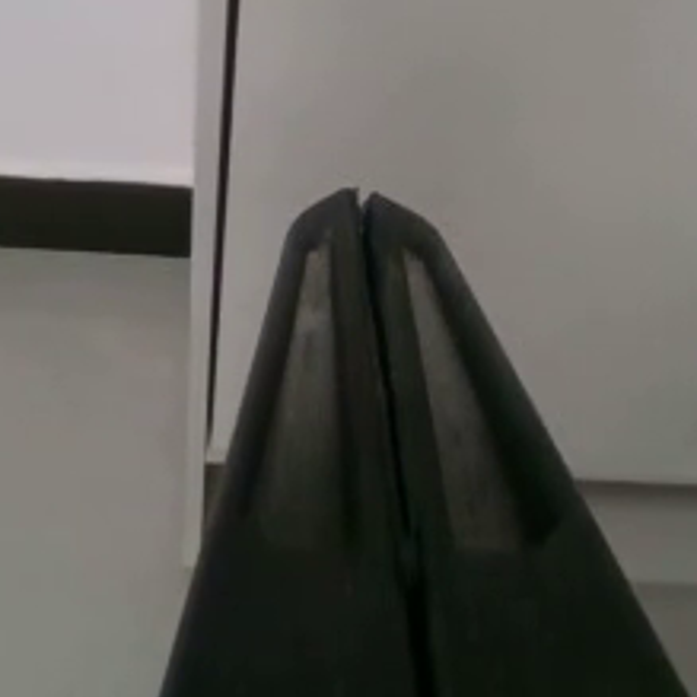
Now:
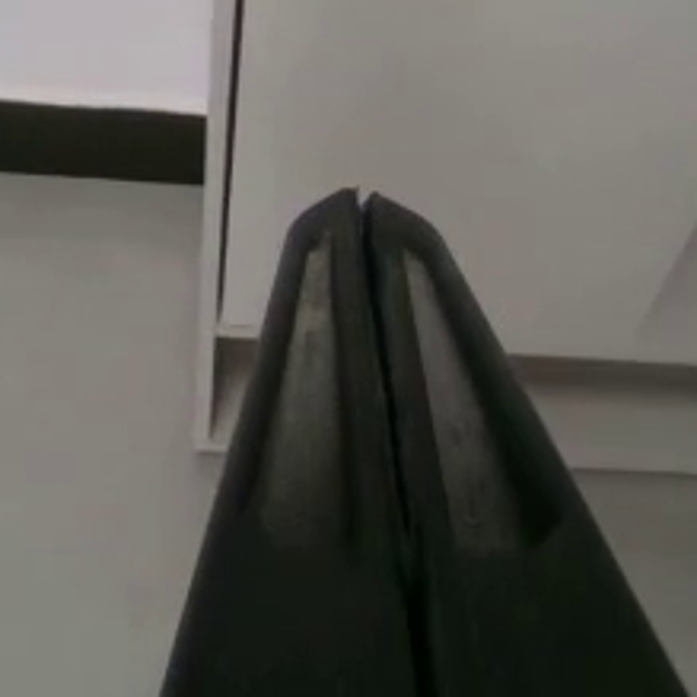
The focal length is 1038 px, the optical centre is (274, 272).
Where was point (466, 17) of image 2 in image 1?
[480, 152]
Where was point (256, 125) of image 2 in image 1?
[237, 263]
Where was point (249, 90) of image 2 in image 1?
[229, 228]
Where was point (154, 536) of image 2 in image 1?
[134, 668]
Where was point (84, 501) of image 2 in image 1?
[59, 627]
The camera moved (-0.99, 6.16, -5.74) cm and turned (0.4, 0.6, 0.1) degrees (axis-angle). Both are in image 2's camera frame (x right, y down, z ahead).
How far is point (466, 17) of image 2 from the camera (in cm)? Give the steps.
Match in image 1: (480, 152)
Lens distortion: small
Corrected for the turn = (480, 152) rotated by (-0.4, -0.6, -0.1) degrees = (468, 159)
Parallax in y = 159 - 17 = 142 px
Pixels from centre = 159 - 272 = -113 px
Depth = (focal length * move down - pixels from centre * move ahead) / parallax = (1038 * 6.16 - (-113) * (-5.74)) / 142 = (6394.08 - 648.62) / 142 = 5745.46 / 142 = 40.5 cm
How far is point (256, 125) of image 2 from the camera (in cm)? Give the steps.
Match in image 1: (237, 263)
Lens distortion: small
Corrected for the turn = (237, 263) rotated by (-0.4, -0.6, -0.1) degrees = (226, 270)
Parallax in y = 270 - 125 = 145 px
Pixels from centre = 270 - 272 = -2 px
Depth = (focal length * move down - pixels from centre * move ahead) / parallax = (1038 * 6.16 - (-2) * (-5.74)) / 145 = (6394.08 - 11.48) / 145 = 6382.6 / 145 = 44.0 cm
